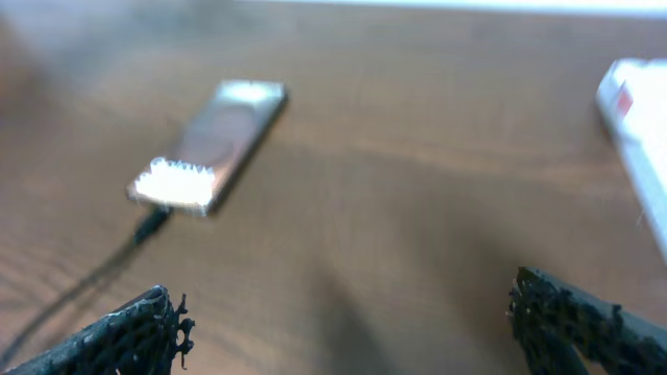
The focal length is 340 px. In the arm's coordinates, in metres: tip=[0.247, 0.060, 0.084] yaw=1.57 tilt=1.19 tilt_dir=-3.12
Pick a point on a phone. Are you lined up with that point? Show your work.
Phone: at (183, 181)
Spot straight below the gripper: below the image
Gap right in the image ~ -0.119 m
Gap up in the image ~ 0.142 m
Image right, in the arm's axes = (cos(yaw), sin(yaw)) = (cos(1.57), sin(1.57)) = (0.001, 1.000)
Image up, in the arm's axes = (-sin(yaw), cos(yaw)) = (-1.000, 0.001)
Move = gap right * image right + gap up * image up = -0.119 * (0.001, 1.000) + 0.142 * (-1.000, 0.001) = (-0.142, -0.119) m
Goal = tip + move = (0.247, 0.060) + (-0.142, -0.119) = (0.105, -0.059) m
Distance to move = sqrt((-0.142)**2 + (-0.119)**2) = 0.185 m
Lined up (within 0.02 m)? 0.185 >= 0.02, so no
